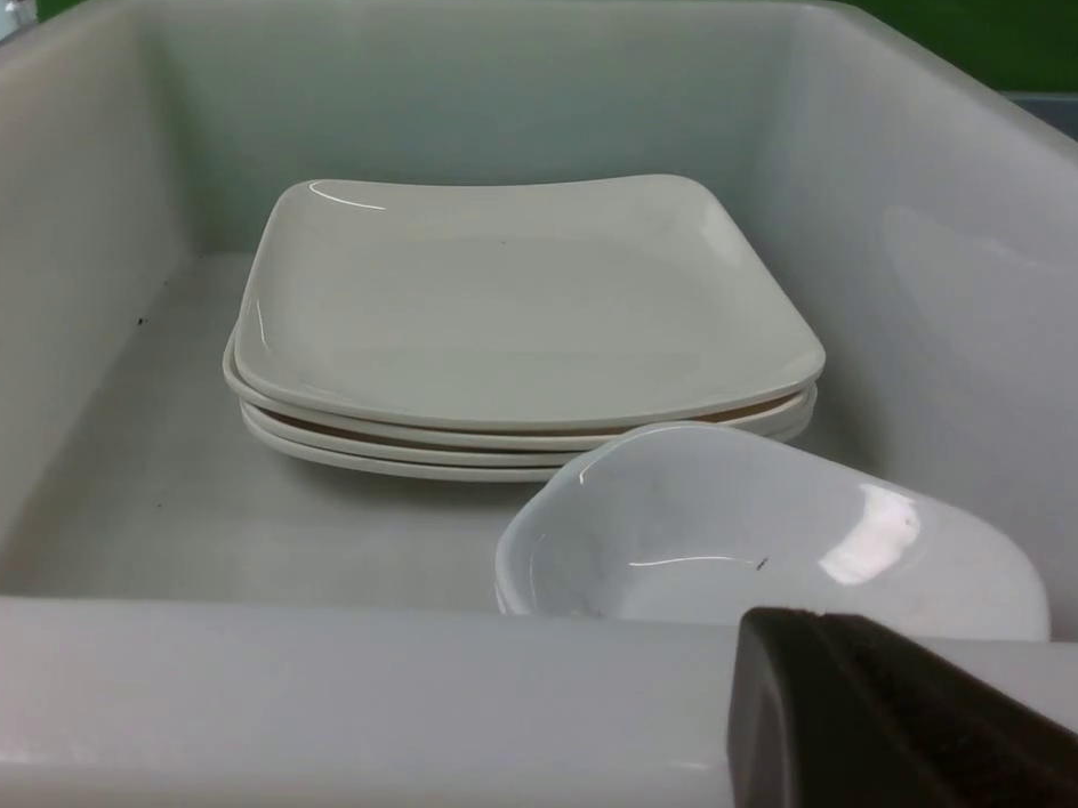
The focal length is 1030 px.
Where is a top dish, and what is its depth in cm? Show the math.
Location: (524, 306)
Edges: (243, 307), (788, 300)
Apparent span = √((788 - 243)² + (307 - 300)²) = 545 px
True span ≈ 23.4 cm
Depth = focal length × true span / apparent span = 1030 × 23.4 / 545 = 44.2 cm
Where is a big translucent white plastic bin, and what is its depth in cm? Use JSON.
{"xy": [425, 684], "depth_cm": 13.1}
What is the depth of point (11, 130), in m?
0.397
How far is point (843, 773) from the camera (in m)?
0.084
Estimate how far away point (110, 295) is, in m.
0.489
